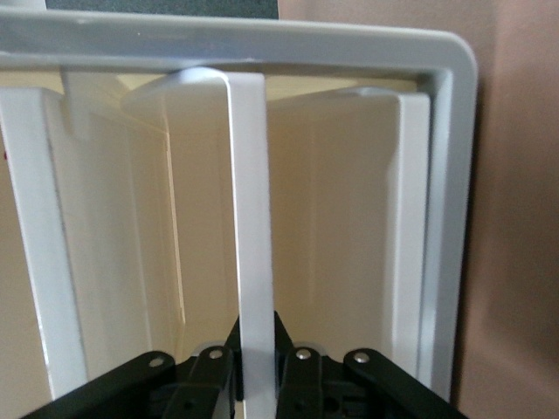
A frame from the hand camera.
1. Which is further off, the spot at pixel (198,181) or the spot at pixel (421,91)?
spot at pixel (198,181)
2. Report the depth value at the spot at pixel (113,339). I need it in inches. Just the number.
6.3
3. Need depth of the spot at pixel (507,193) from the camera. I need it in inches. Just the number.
4.8
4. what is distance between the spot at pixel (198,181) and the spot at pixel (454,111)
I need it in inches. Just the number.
12.3
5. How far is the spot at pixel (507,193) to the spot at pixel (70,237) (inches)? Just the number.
6.2
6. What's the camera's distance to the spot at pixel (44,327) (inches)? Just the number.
4.8
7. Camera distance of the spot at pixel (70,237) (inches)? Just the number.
4.8
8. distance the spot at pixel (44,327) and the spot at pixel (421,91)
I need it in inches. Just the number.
6.6
